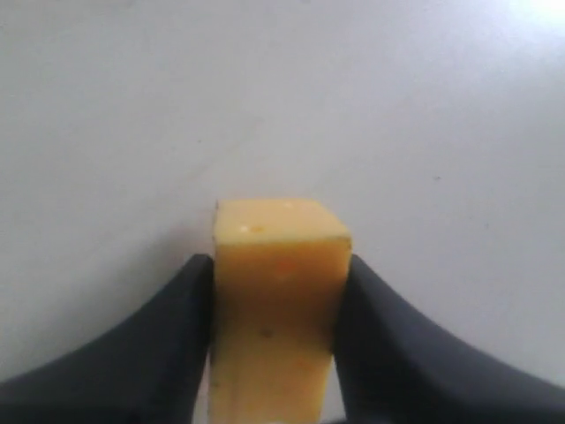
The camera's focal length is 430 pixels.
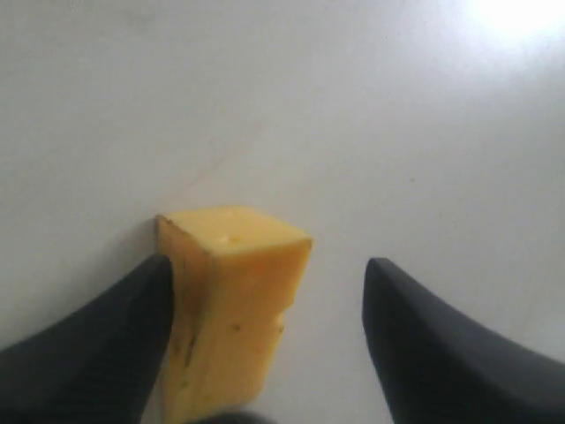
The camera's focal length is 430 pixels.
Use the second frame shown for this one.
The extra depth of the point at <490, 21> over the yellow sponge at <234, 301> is 14.9 cm.
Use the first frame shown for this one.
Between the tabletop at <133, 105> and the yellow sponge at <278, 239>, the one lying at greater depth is the tabletop.
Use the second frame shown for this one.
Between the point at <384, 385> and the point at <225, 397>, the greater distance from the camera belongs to the point at <225, 397>.
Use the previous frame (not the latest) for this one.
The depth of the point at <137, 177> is 14.4 cm.
